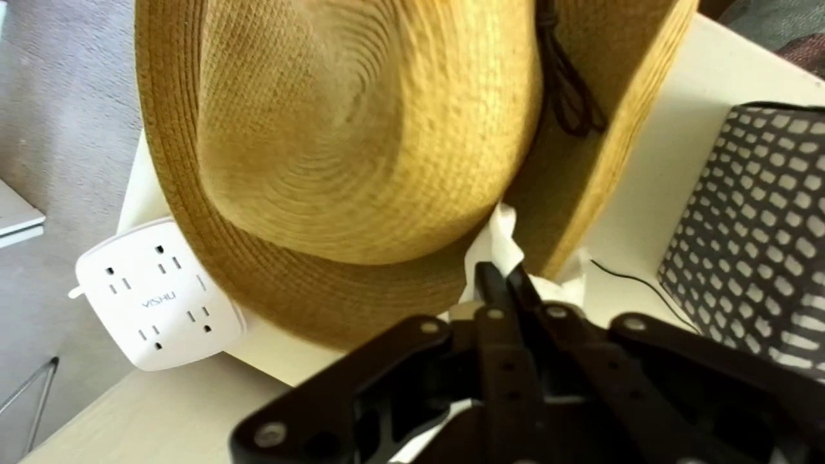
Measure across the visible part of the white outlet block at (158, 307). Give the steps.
True size ~ 10.2 cm
Edges: (107, 239), (198, 360)
Apparent size = sqrt((198 - 107)**2 + (360 - 239)**2) = 151 px
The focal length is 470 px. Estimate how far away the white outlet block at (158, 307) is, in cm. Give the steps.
Distance from the camera = focal length * true size / apparent size = 470 * 10.2 / 151 = 31.7 cm
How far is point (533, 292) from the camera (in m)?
0.143
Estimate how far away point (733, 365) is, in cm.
10.3
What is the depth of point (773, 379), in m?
0.099
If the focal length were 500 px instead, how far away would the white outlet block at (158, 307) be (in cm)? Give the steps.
Distance from the camera = focal length * true size / apparent size = 500 * 10.2 / 151 = 33.8 cm
